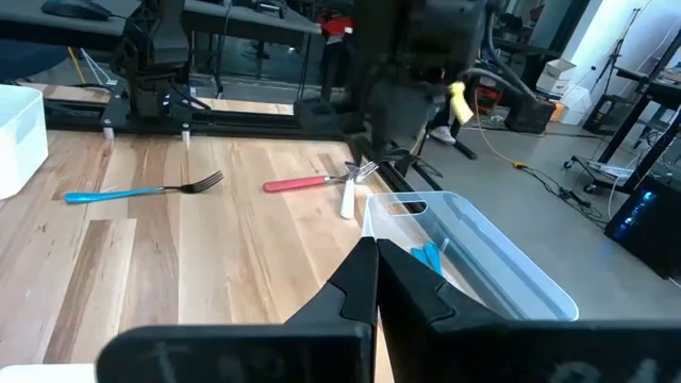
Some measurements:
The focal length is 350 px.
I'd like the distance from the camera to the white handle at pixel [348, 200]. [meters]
0.51 m.
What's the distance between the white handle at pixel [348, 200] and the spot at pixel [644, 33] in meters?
6.04 m.
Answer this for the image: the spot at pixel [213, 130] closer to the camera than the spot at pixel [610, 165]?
Yes.
